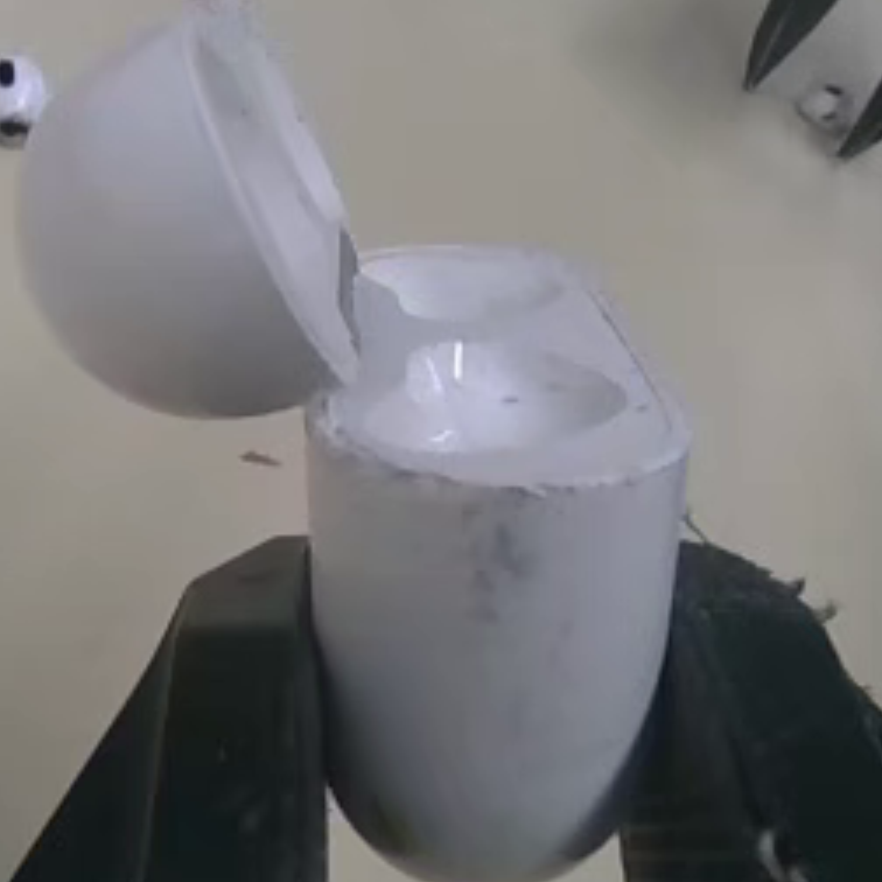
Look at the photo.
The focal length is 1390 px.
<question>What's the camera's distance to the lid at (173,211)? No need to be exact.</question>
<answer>Roughly 0.07 m</answer>
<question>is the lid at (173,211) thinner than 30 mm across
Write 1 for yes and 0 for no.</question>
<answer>1</answer>
